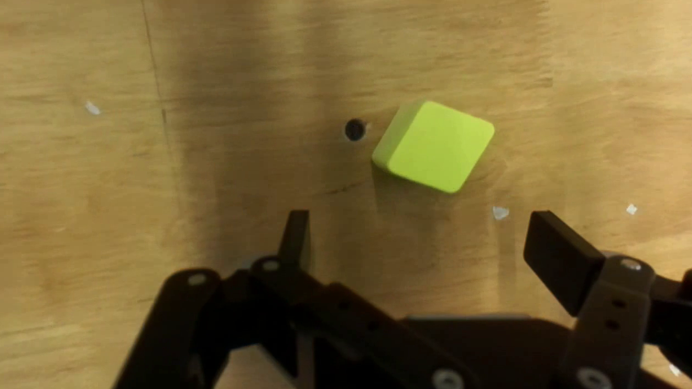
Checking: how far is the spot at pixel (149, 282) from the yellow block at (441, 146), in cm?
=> Approximately 13.3 cm.
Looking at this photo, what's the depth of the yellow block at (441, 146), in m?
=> Approximately 0.144 m.
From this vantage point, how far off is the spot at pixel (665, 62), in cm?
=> Approximately 17.1 cm.
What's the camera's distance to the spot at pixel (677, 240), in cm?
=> Approximately 18.1 cm.
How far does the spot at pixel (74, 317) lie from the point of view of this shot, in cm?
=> Approximately 17.3 cm.
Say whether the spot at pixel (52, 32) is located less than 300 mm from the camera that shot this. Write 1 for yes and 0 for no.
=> 1
